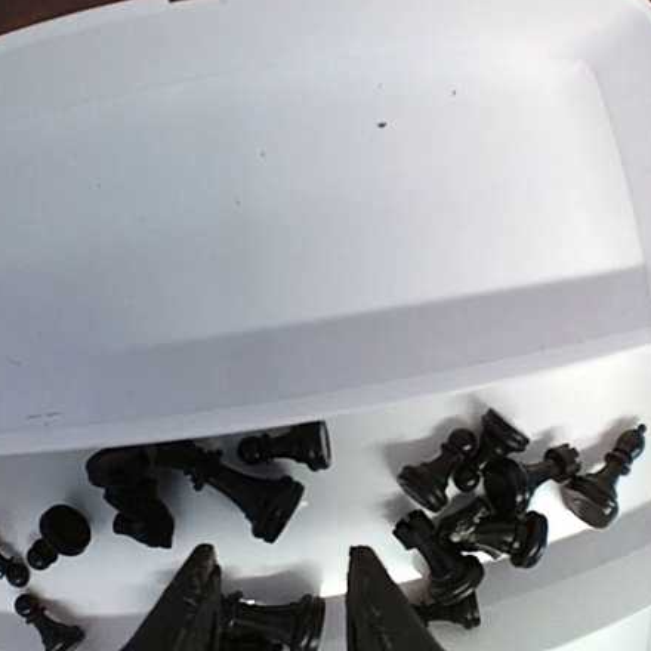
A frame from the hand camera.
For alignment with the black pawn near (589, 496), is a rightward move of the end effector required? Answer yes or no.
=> yes
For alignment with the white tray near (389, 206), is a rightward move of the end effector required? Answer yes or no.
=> yes
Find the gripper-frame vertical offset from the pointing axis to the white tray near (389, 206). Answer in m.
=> up 0.057 meters
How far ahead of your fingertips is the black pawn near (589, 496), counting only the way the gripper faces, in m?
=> 0.024 meters
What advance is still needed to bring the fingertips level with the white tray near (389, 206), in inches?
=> 3.0 inches
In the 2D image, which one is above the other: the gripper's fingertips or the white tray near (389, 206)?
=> the white tray near (389, 206)
